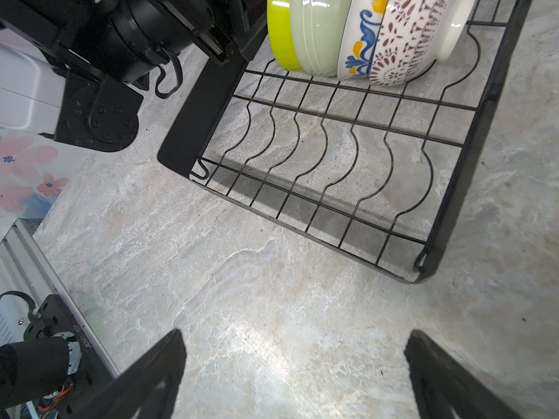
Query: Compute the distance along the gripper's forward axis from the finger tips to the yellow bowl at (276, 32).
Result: About 22.2 cm.
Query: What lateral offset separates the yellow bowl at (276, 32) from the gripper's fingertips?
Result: My estimate is 2.4 cm left.
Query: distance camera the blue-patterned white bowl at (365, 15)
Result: 19.2 cm from the camera.
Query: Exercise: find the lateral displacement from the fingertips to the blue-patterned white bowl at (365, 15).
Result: For the blue-patterned white bowl at (365, 15): 5.3 cm right.
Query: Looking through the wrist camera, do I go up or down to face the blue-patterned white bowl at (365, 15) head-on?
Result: Up, in the image.
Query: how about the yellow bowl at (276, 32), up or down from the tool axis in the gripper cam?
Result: Needs to go up.
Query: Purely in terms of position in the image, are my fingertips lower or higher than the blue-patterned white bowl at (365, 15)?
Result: The fingertips are lower in the image.
